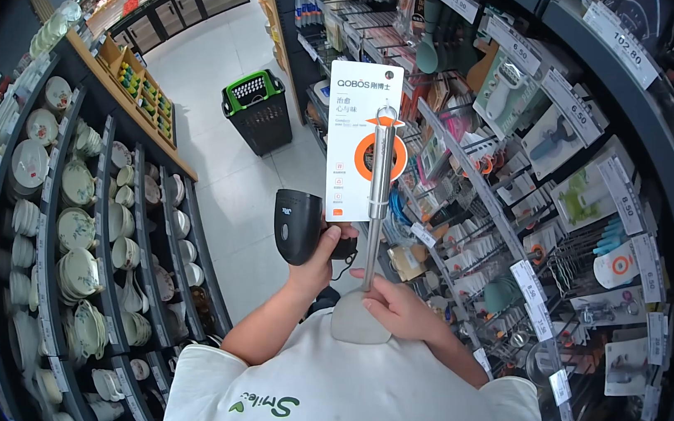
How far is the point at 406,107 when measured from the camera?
32.23 inches

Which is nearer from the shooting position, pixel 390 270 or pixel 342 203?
pixel 342 203

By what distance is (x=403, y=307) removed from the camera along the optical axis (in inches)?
13.31

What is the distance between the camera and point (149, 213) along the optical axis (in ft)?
4.198

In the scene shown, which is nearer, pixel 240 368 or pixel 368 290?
pixel 240 368

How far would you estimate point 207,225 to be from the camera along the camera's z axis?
1.675m

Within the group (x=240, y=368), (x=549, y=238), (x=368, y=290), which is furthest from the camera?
(x=549, y=238)

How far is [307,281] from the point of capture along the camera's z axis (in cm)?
32.8

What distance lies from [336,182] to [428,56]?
0.454 metres

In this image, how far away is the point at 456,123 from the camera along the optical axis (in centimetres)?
56.6

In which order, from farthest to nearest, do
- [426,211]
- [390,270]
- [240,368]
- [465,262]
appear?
1. [390,270]
2. [426,211]
3. [465,262]
4. [240,368]

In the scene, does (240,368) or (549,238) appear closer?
(240,368)

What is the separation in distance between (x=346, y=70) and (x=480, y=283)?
2.791ft

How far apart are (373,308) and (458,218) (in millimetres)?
649

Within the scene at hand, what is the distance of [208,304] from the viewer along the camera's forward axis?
52.23 inches

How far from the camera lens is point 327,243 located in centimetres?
30.9

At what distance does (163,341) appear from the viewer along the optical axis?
2.558ft

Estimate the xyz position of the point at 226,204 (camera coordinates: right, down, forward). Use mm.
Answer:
(-783, -47, 1694)

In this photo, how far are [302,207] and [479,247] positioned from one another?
80.0 cm

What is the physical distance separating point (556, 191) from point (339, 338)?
503mm

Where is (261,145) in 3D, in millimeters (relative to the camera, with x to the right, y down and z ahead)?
(-542, -471, 1740)

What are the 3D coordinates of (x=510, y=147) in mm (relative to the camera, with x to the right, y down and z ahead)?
(471, -177, 562)

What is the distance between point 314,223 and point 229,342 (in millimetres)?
274
